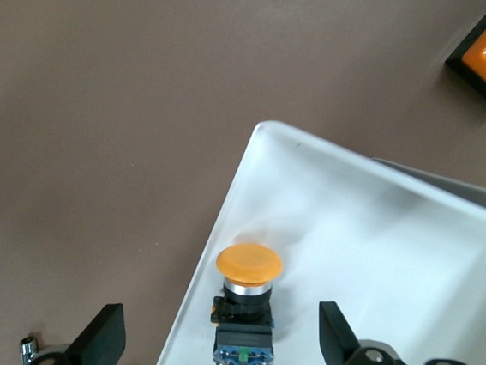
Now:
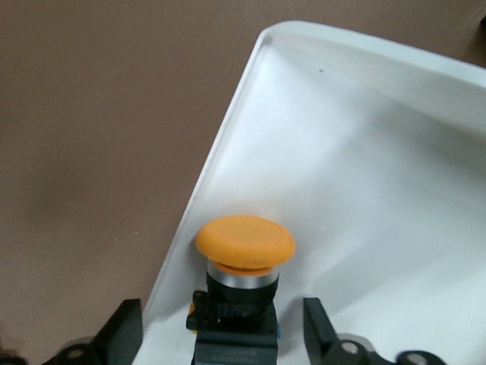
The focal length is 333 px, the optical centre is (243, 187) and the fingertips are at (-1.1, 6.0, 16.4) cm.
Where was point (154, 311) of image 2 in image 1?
[186, 310]
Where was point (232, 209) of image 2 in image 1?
[240, 239]
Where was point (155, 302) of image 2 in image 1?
[187, 304]
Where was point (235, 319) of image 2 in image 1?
[243, 315]
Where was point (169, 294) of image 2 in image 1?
[197, 298]
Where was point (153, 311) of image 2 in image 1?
[184, 310]
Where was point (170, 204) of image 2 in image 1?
[184, 219]
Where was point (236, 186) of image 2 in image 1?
[242, 224]
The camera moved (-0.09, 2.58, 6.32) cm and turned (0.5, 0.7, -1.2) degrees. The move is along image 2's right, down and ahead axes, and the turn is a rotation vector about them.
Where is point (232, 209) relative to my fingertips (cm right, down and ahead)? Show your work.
Match in image 1: (240, 239)
Lens distortion: small
With the camera's turn undone = (240, 239) rotated by (-0.5, -0.7, 1.2) degrees = (235, 242)
Parallax in y = 242 − 209 = 33 px
Pixels from centre = 242 − 187 = 55 px
Depth = (focal length × move down − pixels from centre × move ahead) / parallax = (333 × 2.58 − 55 × 6.32) / 33 = (859.14 − 347.6) / 33 = 511.54 / 33 = 15.5 cm
Right of the camera = (x − centre x) × depth / focal length = (232 − 243) × 15.5 / 333 = -0.5 cm
Down from the camera = (y − centre y) × depth / focal length = (209 − 187) × 15.5 / 333 = 1.0 cm
From the fingertips = (right, down, depth) − fingertips = (-0.5, 1.0, 15.5) − (-1.1, 6.0, 16.4) = (0.6, -5.0, -0.9) cm
Would closing now pinch that exact spot? no
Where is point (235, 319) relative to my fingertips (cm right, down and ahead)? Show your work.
Match in image 1: (243, 315)
Lens distortion: small
With the camera's turn undone = (243, 315) rotated by (-0.5, -0.7, 1.2) degrees = (236, 318)
Parallax in x = 236 − 235 = 1 px, too small to triangulate
Estimated depth ≈ 13.0 cm
Right of the camera = (x − centre x) × depth / focal length = (235 − 243) × 13.0 / 333 = -0.3 cm
Down from the camera = (y − centre y) × depth / focal length = (319 − 187) × 13.0 / 333 = 5.2 cm
From the fingertips = (right, down, depth) − fingertips = (-0.3, 5.2, 13.0) − (-1.1, 6.0, 16.4) = (0.8, -0.8, -3.4) cm
Would closing now pinch that exact spot? maybe
